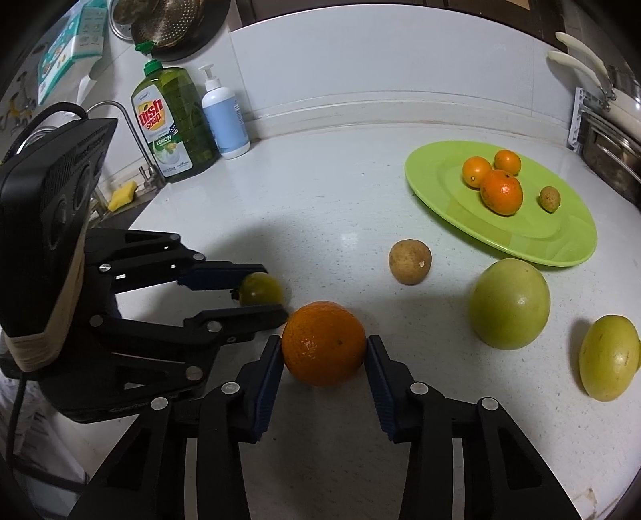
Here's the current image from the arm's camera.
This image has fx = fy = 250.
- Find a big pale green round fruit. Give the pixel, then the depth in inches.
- x=509, y=304, 3.6 in
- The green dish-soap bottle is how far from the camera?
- 11.5 in
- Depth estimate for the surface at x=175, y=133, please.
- 12.0 in
